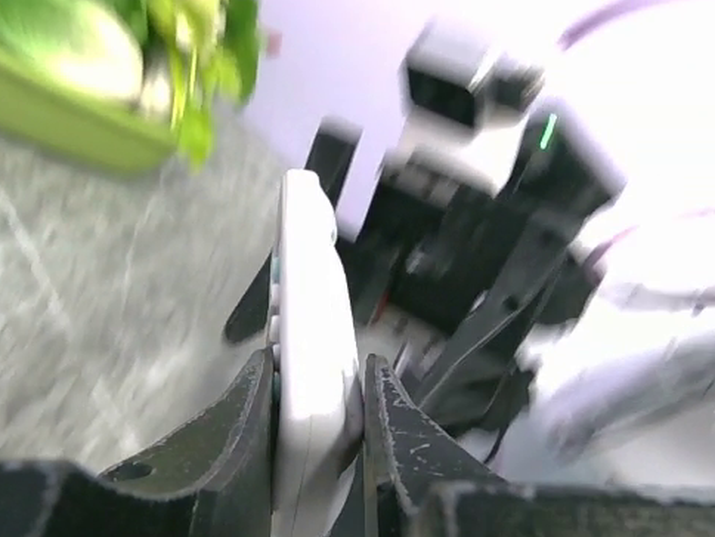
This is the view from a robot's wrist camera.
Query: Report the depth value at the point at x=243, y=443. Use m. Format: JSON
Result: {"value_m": 0.09}
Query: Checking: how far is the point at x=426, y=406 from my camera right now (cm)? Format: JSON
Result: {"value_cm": 23}
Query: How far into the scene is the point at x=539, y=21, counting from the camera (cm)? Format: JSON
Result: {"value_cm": 68}
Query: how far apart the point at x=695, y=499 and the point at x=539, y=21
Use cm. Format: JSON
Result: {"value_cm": 74}
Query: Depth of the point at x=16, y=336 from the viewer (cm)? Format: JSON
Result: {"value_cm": 36}
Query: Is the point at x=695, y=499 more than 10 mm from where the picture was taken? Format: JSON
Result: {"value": true}
